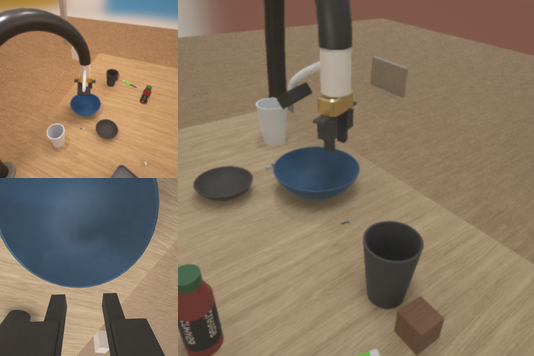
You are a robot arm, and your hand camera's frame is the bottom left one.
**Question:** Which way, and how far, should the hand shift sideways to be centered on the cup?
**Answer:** 0.160 meters to the left

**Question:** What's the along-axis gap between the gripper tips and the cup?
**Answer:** 0.049 meters

